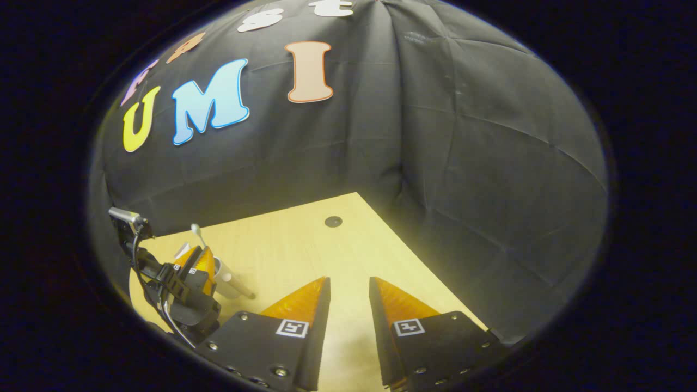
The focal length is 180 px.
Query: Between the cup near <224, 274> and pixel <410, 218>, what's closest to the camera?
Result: The cup near <224, 274>
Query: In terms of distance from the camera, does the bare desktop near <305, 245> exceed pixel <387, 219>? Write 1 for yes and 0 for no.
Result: 0
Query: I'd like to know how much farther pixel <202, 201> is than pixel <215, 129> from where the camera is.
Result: 9.3 centimeters
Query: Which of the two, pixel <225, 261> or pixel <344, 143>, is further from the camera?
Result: Pixel <344, 143>
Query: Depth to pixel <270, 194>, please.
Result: 62.4 centimeters
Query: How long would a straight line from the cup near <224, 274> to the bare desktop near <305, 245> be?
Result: 24.6 centimeters
